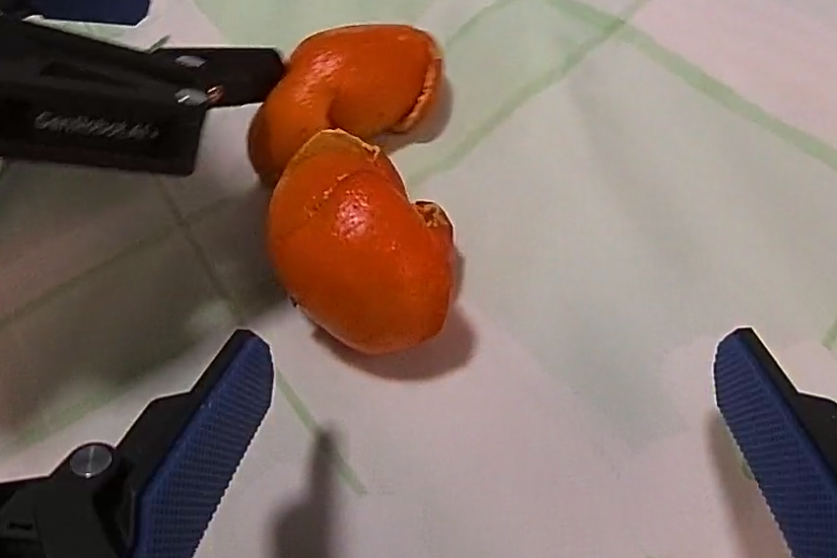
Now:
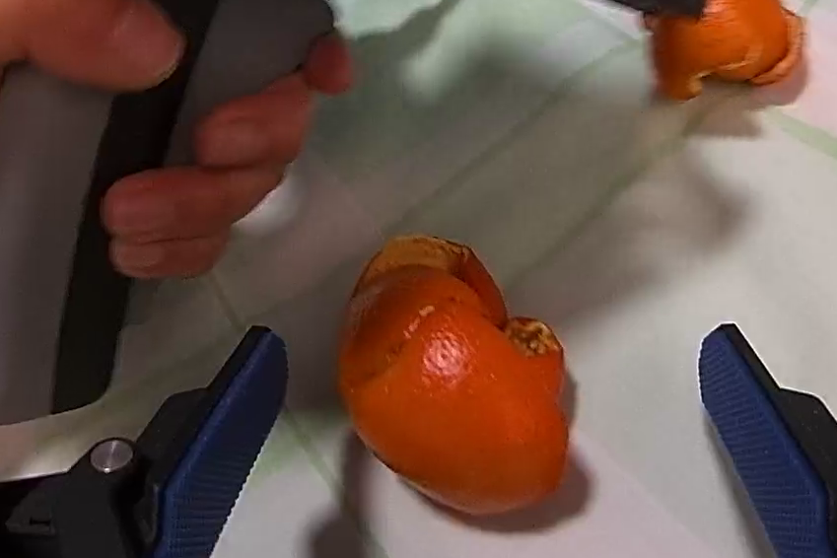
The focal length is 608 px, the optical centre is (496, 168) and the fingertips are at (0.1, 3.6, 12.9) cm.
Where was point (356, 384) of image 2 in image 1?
[281, 238]
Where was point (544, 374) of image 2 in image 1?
[436, 241]
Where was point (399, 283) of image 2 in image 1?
[321, 158]
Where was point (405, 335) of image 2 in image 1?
[324, 196]
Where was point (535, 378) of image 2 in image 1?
[428, 242]
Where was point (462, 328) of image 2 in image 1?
[371, 192]
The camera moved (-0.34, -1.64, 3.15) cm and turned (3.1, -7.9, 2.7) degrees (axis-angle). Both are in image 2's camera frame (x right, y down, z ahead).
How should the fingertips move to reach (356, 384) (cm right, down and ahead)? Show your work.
In image 1: (281, 238)
Lens distortion: too large to triangulate
Depth: about 11.2 cm
Right of the camera: about -2.8 cm
Down from the camera: about 4.3 cm
Offset = (right, down, depth) - fingertips = (-2.8, 4.3, 11.2) - (0.1, 3.6, 12.9) = (-2.9, 0.7, -1.7) cm
Between the fingers? maybe
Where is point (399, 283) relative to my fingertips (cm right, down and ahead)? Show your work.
In image 1: (321, 158)
Lens distortion: small
Without the rotation = (321, 158) rotated by (-3.1, 7.9, -2.7) degrees = (409, 197)
Shift in y = 197 - 283 = -86 px
Pixels from centre = 197 - 168 = 29 px
Depth = (focal length * move down - pixels from centre * move ahead) / shift = (608 * (-1.64) - 29 * 3.15) / (-86) = (-997.12 - 91.35) / (-86) = -1088.47 / (-86) = 12.7 cm
Right of the camera = (x - centre x) * depth / focal length = (399 - 496) * 12.7 / 608 = -2.0 cm
Down from the camera = (y - centre y) * depth / focal length = (283 - 168) * 12.7 / 608 = 2.4 cm
Offset = (right, down, depth) - fingertips = (-2.0, 2.4, 12.7) - (0.1, 3.6, 12.9) = (-2.1, -1.2, -0.2) cm
Between the fingers? maybe
